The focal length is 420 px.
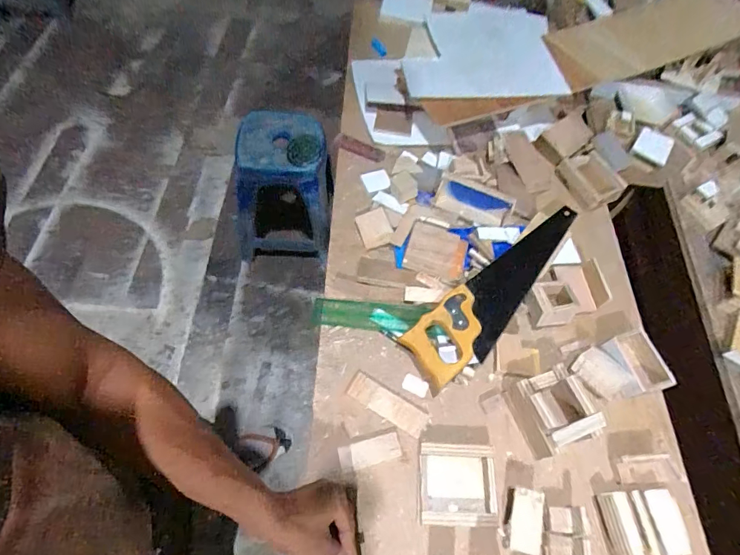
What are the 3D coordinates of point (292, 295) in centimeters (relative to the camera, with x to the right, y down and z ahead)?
(-27.7, 6.4, 151.4)

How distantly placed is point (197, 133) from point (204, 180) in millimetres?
219

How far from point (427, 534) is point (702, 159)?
0.843 metres

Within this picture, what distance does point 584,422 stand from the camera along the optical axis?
539mm

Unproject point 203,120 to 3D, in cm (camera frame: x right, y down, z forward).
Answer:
(-63.8, -60.4, 161.5)

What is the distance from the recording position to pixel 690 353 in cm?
83.3

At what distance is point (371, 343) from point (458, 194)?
299 mm

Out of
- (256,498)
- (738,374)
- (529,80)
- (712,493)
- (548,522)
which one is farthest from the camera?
(529,80)

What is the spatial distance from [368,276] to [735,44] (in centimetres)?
92.4

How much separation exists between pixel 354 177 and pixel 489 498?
1.804ft

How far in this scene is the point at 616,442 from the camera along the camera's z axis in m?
0.613

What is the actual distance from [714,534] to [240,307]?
52.59 inches

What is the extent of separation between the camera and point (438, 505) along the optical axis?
0.543 m

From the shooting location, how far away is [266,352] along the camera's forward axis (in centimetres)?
142.3

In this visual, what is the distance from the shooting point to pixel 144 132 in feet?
5.431

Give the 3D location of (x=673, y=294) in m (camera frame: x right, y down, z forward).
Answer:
(0.651, 0.037, 0.903)

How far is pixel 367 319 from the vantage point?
657mm

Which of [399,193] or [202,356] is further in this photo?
[202,356]

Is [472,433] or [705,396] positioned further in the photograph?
[705,396]

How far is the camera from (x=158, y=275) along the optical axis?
1.492m

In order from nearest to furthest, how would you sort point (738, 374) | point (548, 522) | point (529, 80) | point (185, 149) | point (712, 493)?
1. point (548, 522)
2. point (738, 374)
3. point (712, 493)
4. point (529, 80)
5. point (185, 149)

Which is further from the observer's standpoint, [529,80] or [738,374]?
[529,80]

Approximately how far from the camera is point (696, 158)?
817mm
